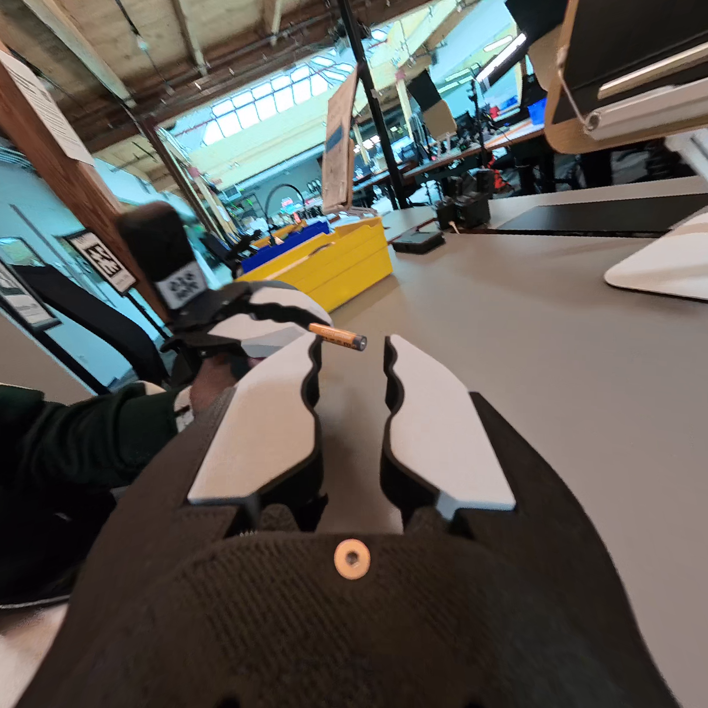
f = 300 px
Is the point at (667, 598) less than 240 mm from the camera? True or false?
true
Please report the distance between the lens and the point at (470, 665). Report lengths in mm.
40 mm
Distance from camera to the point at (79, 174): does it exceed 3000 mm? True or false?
false
